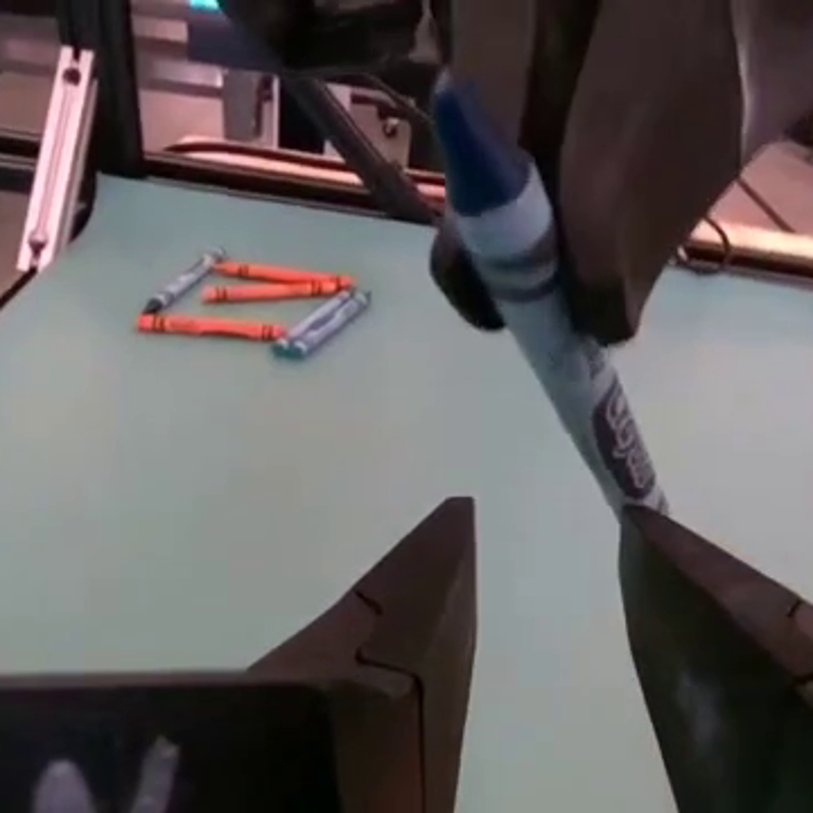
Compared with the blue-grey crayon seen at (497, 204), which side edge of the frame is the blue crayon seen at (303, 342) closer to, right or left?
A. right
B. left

B. left

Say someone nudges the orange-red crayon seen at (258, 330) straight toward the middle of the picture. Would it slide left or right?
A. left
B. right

B. right

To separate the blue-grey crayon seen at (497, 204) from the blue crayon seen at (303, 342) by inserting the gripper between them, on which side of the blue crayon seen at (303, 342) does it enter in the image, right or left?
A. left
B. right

B. right

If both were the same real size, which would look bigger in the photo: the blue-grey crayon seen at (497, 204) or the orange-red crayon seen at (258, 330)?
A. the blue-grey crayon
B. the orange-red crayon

A. the blue-grey crayon

